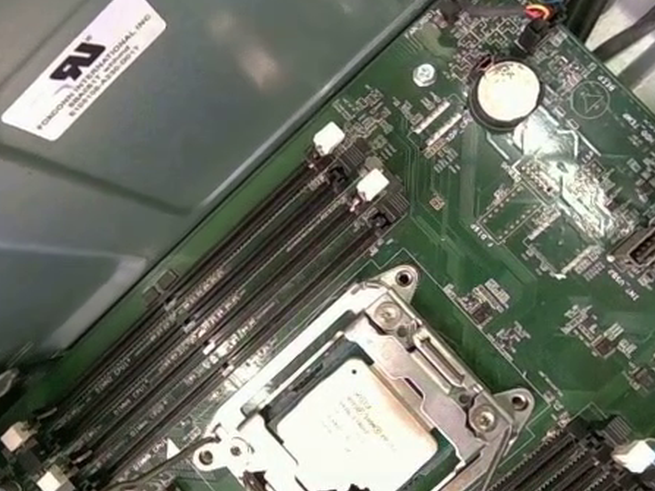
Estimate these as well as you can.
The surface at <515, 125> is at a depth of 0.198 m.
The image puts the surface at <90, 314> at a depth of 0.206 m.
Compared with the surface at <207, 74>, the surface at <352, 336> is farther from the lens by 0.062 m.
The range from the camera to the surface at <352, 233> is 0.199 m.
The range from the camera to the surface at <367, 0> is 0.168 m.
